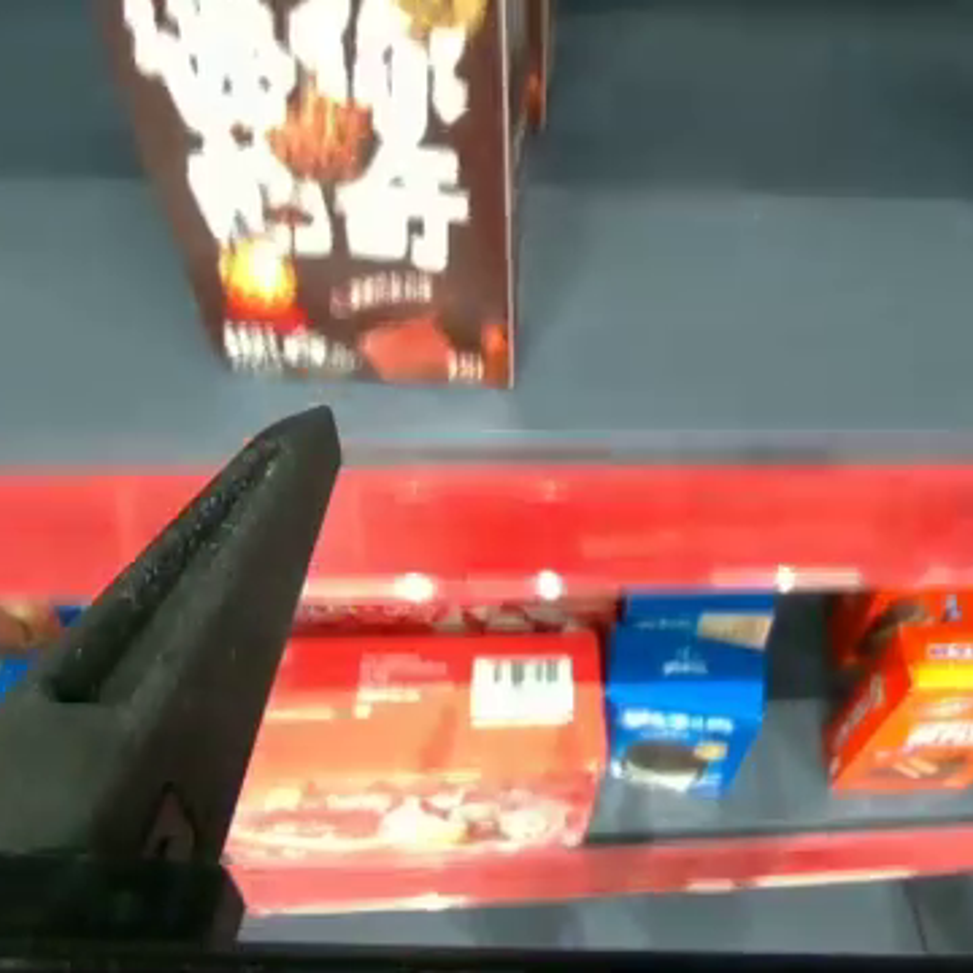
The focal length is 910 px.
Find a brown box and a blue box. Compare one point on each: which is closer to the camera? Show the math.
Brown box: pixel (331, 112), depth ≈ 19.8 cm
Blue box: pixel (685, 685), depth ≈ 54.0 cm
Depths: 19.8 < 54.0
Closer: brown box
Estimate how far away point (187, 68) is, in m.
0.19
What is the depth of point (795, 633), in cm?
70.1
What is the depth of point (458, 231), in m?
0.22
